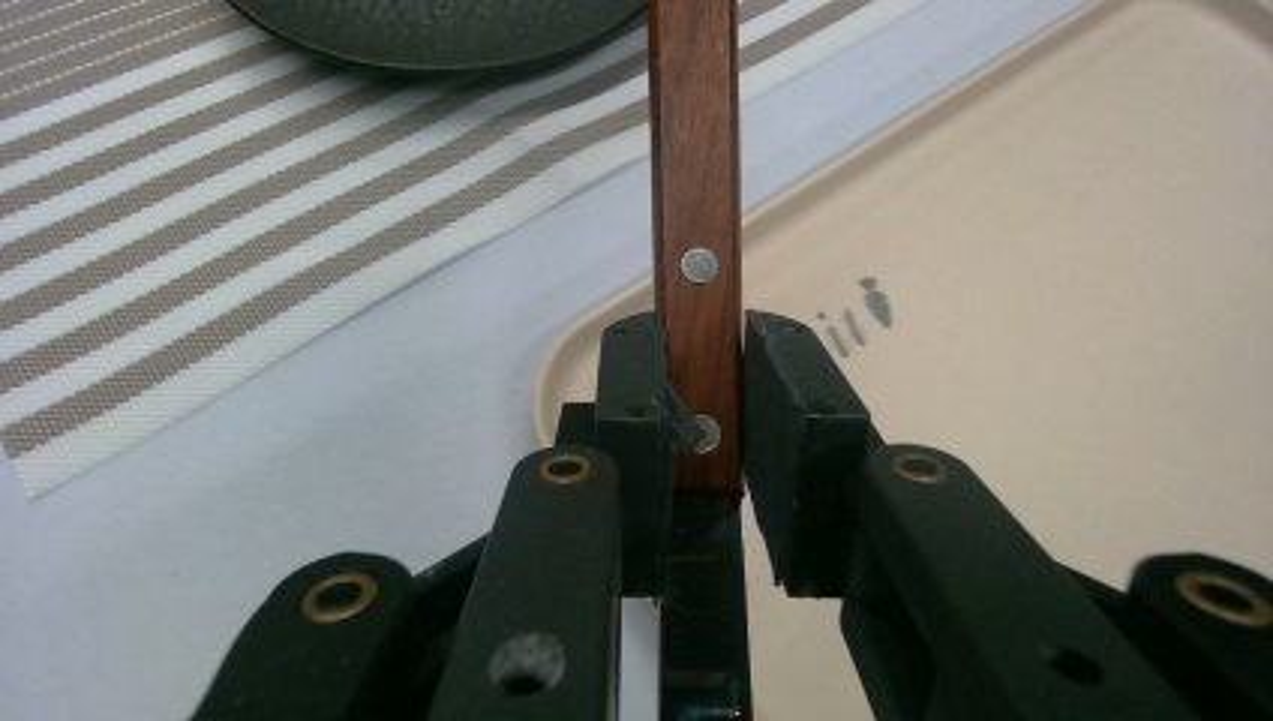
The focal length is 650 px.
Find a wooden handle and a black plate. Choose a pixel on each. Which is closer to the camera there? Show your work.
Wooden handle: at (677, 88), depth ~ 10.1 cm
Black plate: at (403, 37), depth ~ 25.0 cm
Comparison: 10.1 < 25.0
Answer: wooden handle
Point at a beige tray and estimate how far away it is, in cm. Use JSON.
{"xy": [1049, 217], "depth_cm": 25.0}
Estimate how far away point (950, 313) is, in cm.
22.9
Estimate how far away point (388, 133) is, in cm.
24.9
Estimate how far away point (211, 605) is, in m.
0.177
